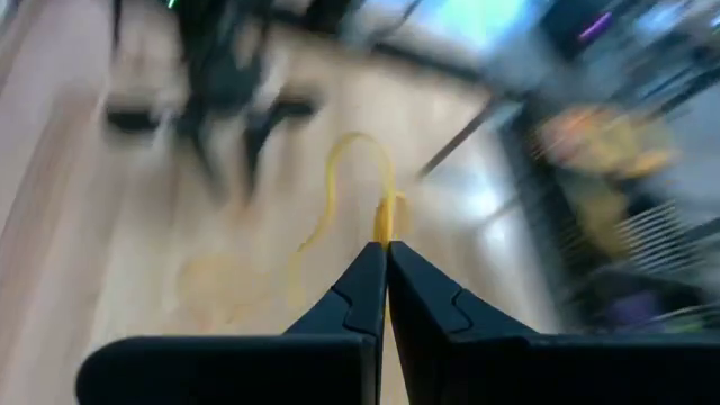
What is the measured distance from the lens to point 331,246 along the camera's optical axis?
425 mm

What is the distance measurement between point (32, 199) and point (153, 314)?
0.15 metres

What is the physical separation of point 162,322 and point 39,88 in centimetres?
27.7

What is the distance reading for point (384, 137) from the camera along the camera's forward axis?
55.2cm

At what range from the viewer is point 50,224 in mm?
318

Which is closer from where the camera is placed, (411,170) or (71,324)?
(71,324)

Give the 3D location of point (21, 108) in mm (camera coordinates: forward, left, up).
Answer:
(356, 329, 92)

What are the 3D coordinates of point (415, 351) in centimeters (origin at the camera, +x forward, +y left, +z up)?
(7.6, -1.2, -3.1)

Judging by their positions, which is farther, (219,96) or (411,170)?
(411,170)

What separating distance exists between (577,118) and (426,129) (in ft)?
0.74

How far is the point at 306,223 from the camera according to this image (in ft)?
1.40

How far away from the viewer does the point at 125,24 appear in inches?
18.05

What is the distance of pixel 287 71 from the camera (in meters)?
0.54

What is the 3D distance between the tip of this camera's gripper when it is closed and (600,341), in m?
0.07

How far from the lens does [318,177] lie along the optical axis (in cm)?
46.5

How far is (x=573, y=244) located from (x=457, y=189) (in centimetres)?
18.8

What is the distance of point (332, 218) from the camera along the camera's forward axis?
442mm

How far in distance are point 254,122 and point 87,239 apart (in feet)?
0.60

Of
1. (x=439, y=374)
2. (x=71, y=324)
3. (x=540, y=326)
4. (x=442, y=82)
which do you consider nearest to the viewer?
(x=439, y=374)

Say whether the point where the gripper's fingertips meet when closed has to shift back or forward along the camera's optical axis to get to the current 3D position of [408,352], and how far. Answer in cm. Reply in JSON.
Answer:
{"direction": "back", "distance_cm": 2.8}

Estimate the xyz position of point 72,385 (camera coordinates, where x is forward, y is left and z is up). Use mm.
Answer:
(274, 215, -138)

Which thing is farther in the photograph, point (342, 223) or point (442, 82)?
point (442, 82)

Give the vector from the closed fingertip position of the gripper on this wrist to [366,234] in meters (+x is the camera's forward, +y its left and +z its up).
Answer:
(0.342, 0.000, -0.021)

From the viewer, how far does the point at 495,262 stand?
1.698 ft

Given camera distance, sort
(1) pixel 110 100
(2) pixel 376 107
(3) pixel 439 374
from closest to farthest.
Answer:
1. (3) pixel 439 374
2. (1) pixel 110 100
3. (2) pixel 376 107

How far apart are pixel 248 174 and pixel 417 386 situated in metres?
0.38

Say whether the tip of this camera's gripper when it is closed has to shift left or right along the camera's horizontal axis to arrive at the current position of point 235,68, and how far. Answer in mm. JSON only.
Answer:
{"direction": "left", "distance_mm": 116}
